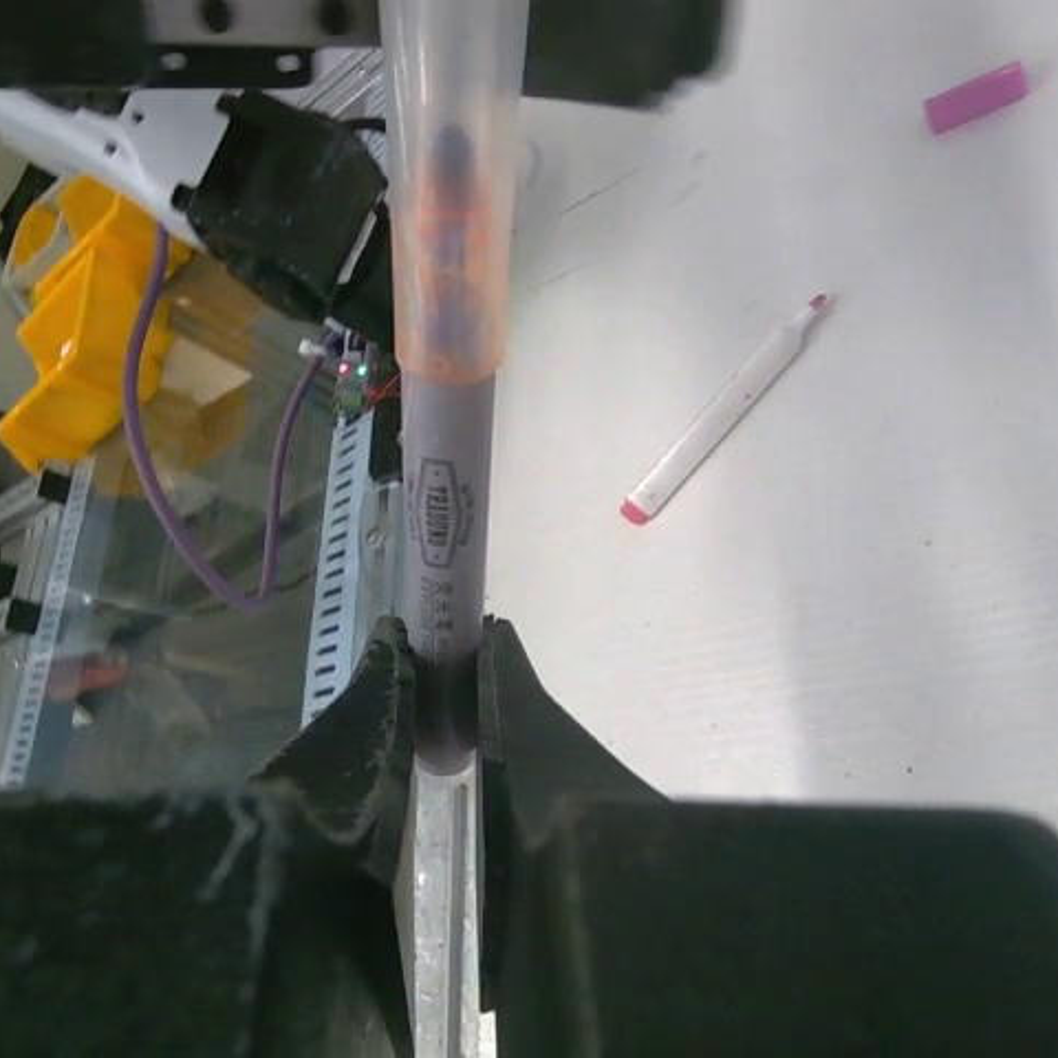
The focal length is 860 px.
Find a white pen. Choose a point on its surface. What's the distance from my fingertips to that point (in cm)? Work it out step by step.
Where the fingertips would meet: at (451, 637), depth ≈ 14.9 cm
White pen: at (776, 353), depth ≈ 32.3 cm
Ahead = object depth - fingertip depth = 32.3 - 14.9 = 17.4 cm
Right of the fingertips ≈ 12.1 cm
Down from the fingertips ≈ -8.6 cm
Total distance = sqrt(ahead^2 + right^2 + down^2) = sqrt(17.4^2 + 12.1^2 + (-8.6)^2) = 22.9 cm
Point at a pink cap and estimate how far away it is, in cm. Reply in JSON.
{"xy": [988, 93], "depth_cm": 30.2}
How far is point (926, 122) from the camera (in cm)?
32.1
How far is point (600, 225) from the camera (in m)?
0.42
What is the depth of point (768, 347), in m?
0.32
